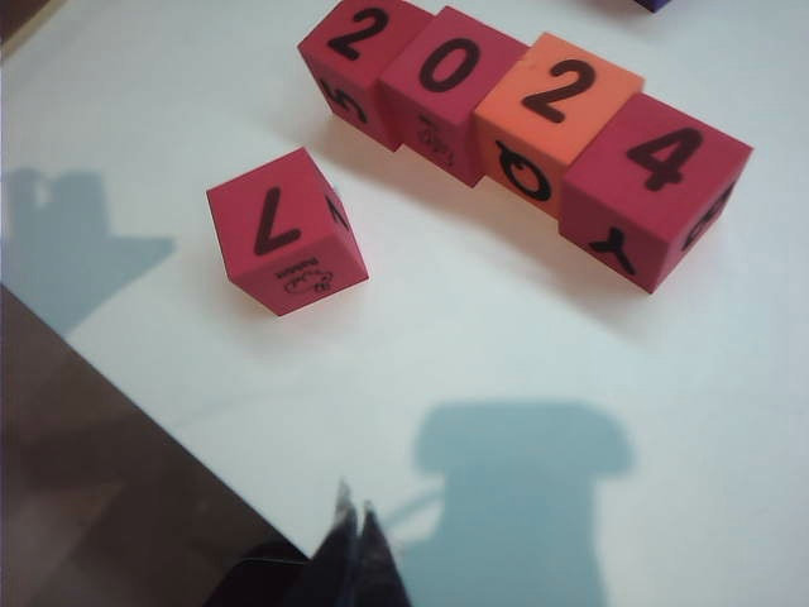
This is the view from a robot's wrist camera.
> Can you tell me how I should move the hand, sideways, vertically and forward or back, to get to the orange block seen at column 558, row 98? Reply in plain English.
In the end effector's own frame, reaching the orange block seen at column 558, row 98 takes a move of 0.066 m to the right, 0.028 m up and 0.190 m forward.
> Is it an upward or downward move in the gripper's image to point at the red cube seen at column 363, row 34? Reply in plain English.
To face the red cube seen at column 363, row 34 head-on, the arm should shift in its camera frame up.
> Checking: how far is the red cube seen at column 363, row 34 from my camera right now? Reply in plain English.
The depth at the red cube seen at column 363, row 34 is 0.280 m.
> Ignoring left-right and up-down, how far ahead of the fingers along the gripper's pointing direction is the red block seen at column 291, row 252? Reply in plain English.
In the pointing direction, the distance still to close between the jaws and the red block seen at column 291, row 252 is 0.156 m.
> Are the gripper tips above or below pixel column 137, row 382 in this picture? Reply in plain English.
The gripper tips appear below pixel column 137, row 382 in the picture.
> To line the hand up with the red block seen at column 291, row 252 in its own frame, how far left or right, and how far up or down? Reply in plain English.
The in-plane displacement from the gripper axis to the red block seen at column 291, row 252 amounts to 0.046 m to the left and 0.028 m down.
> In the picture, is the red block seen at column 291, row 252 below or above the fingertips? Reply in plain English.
In the picture, the red block seen at column 291, row 252 is above the fingertips.
